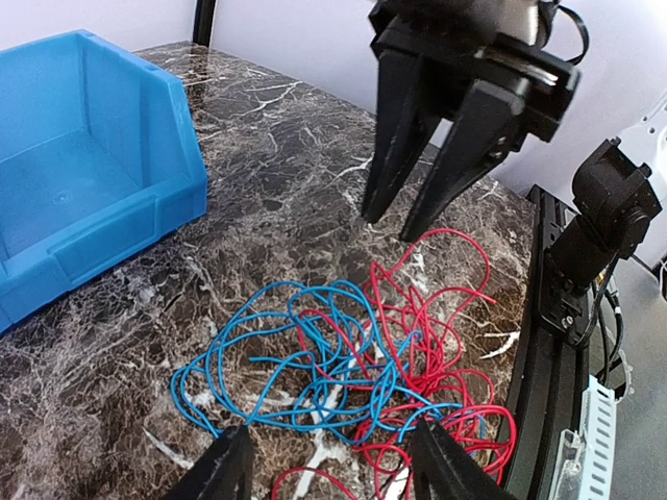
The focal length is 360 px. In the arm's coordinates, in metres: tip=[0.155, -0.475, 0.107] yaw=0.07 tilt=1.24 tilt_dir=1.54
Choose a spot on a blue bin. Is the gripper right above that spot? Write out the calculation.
Blue bin: at (102, 172)
Spot straight below the gripper: (284, 486)
Gap right in the image ≈ -0.187 m
Gap up in the image ≈ 0.222 m
Image right, in the arm's axes = (cos(yaw), sin(yaw)) = (cos(0.07), sin(0.07)) = (0.998, 0.070)
Image up, in the arm's axes = (-sin(yaw), cos(yaw)) = (-0.070, 0.998)
Move = gap right × image right + gap up × image up = -0.187 × (0.998, 0.070) + 0.222 × (-0.070, 0.998) = (-0.202, 0.208) m
Target = tip + move = (0.155, -0.475) + (-0.202, 0.208) = (-0.047, -0.267) m
Length of the move = √((-0.202)² + 0.208²) = 0.290 m
Lined up (within 0.02 m)? 0.290 ≥ 0.02, so no
